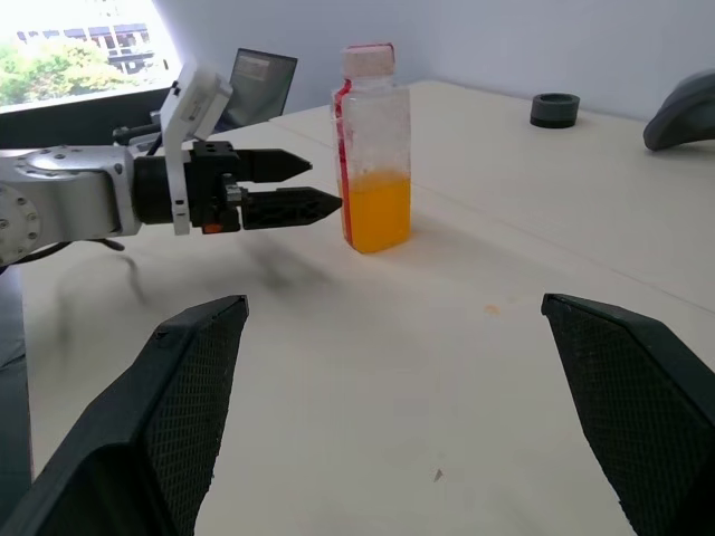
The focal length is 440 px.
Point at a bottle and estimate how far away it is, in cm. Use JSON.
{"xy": [371, 108], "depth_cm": 32.2}
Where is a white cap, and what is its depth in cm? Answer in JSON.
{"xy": [363, 60], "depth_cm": 30.5}
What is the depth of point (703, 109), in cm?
48.1
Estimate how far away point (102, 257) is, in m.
0.414
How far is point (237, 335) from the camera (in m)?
0.096
